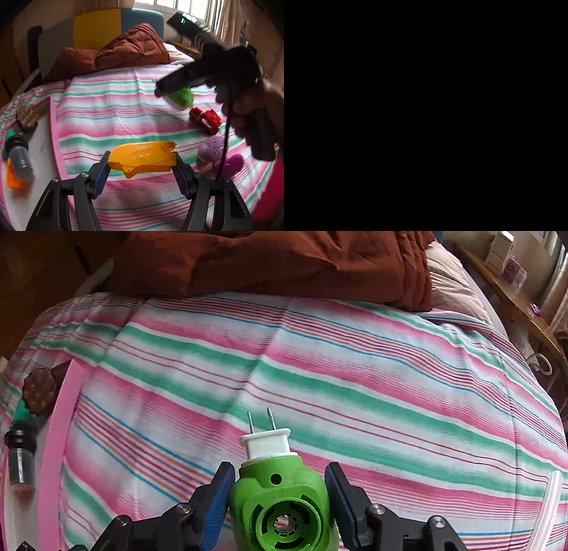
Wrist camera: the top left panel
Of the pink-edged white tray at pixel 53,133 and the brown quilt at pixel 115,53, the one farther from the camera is the brown quilt.
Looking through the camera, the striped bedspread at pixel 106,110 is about 0.20 m away.
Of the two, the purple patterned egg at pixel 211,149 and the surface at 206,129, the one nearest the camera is the purple patterned egg at pixel 211,149.
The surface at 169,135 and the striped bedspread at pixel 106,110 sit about 0.13 m from each other.
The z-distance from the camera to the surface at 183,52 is 0.78 m.
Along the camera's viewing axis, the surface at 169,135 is 0.18 m out.
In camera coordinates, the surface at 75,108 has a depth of 0.19 m.
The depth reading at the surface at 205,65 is 0.08 m.
